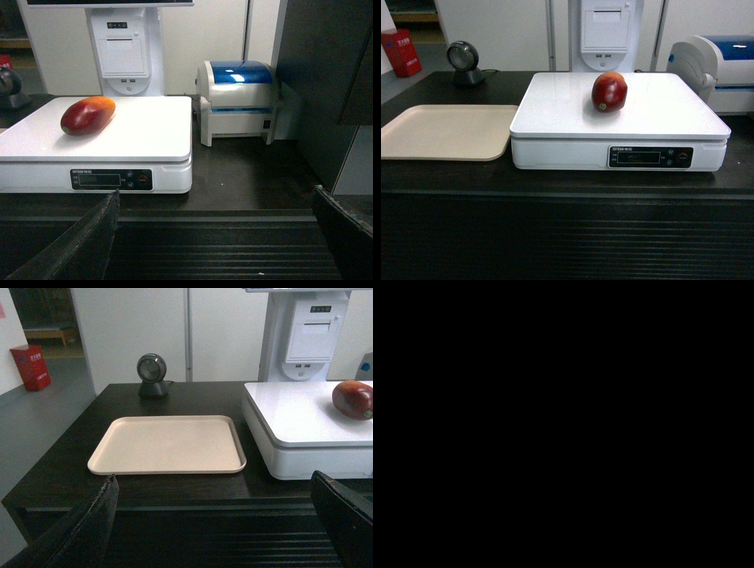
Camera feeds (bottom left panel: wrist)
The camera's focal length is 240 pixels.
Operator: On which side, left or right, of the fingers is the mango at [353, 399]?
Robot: right
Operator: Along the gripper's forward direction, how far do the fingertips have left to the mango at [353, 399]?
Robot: 28.5 centimeters
